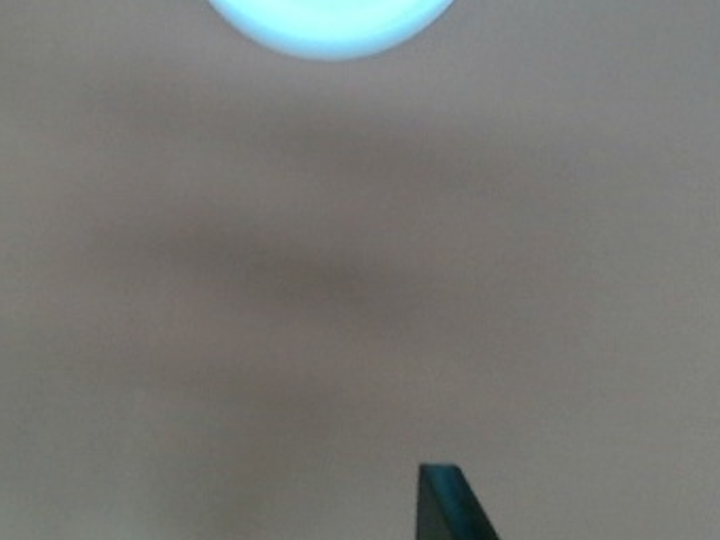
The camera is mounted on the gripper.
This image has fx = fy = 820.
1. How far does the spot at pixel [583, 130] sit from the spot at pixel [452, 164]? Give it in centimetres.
8
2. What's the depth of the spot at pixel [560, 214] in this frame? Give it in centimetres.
55
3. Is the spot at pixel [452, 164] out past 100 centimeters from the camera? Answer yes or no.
No.
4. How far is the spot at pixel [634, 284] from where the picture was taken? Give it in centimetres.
58
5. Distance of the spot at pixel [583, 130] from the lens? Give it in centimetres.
53
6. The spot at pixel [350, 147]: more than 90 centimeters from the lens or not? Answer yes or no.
No.
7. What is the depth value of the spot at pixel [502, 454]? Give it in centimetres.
62
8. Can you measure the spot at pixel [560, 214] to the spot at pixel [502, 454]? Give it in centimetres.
18
